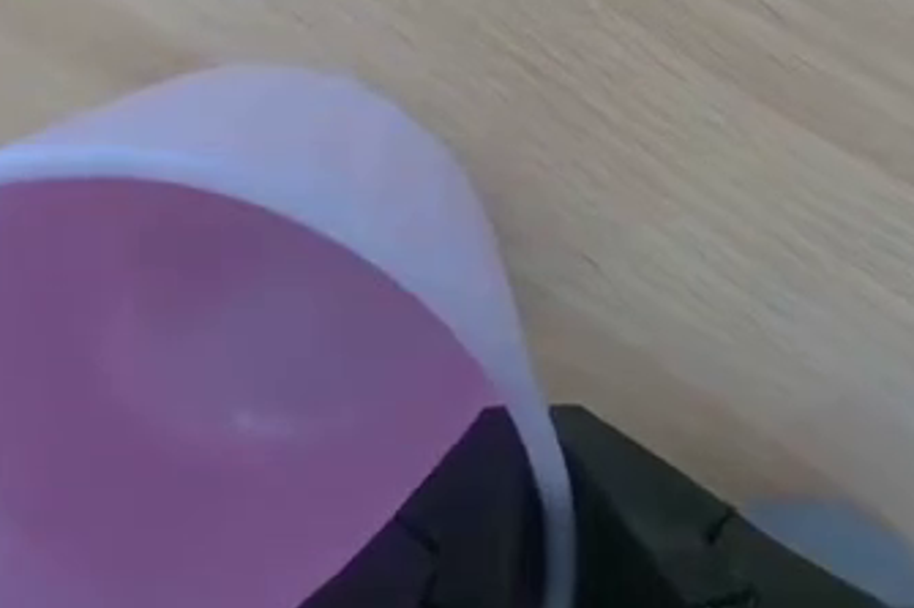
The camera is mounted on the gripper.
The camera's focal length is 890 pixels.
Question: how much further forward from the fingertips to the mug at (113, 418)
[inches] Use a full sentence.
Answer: For the fingertips to be even with the mug at (113, 418), the arm must advance 1.3 in.

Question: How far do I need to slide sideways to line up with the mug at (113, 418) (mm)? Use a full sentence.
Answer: With respect to the gripper tips, the lateral displacement of the mug at (113, 418) is 64 mm left.

